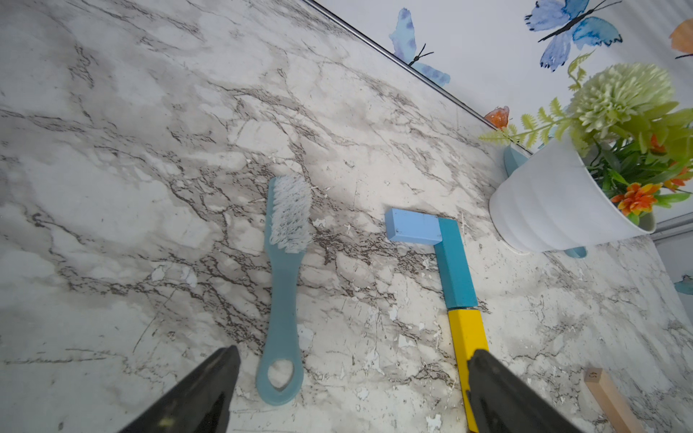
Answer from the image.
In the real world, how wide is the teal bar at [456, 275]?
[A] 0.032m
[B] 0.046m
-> [A]
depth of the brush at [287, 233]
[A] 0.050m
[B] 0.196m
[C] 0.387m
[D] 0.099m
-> [B]
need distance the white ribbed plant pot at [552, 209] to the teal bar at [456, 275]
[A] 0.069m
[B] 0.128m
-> [B]
